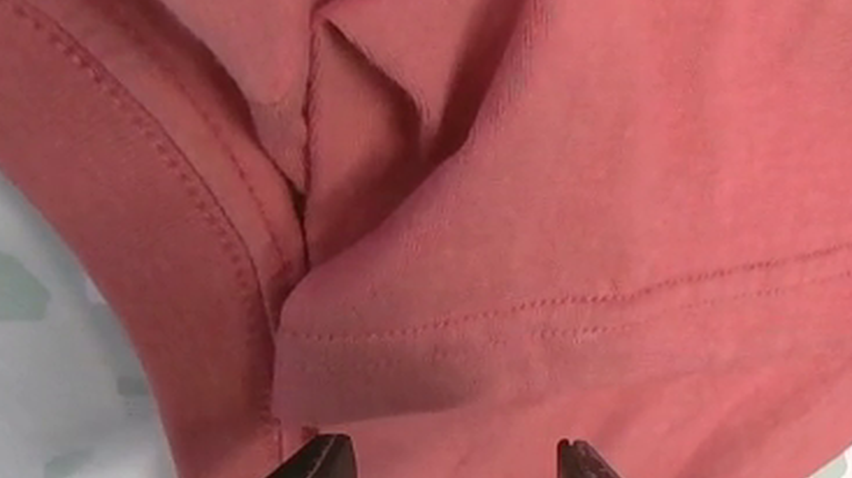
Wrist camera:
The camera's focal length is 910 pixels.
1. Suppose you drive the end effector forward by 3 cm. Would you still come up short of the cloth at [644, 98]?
yes
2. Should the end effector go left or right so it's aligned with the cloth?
right
